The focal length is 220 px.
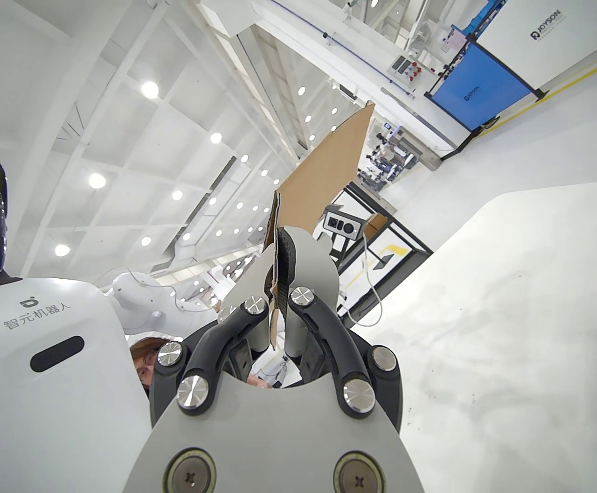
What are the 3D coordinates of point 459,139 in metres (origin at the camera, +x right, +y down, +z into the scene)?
(2.259, -1.223, 2.835)

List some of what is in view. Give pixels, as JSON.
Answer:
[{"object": "cardboard", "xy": [322, 172]}]

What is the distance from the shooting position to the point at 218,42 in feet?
9.584

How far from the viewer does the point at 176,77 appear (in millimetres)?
2929

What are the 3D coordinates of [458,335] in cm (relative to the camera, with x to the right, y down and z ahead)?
(25.8, 15.8, 32.2)

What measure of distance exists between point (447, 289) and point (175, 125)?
3.882 metres

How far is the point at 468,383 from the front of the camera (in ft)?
0.829

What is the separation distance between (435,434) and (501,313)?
179mm

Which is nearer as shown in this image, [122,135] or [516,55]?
[516,55]

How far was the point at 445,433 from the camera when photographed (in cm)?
23.0

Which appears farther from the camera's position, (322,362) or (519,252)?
(519,252)

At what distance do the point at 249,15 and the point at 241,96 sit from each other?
134.6 cm

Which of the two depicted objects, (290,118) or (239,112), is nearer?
(239,112)

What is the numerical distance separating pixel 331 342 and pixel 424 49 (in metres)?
5.410

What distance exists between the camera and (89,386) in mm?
278

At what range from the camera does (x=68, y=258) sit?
3050 millimetres

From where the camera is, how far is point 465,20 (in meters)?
3.095

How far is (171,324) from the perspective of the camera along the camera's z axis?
51.1 centimetres
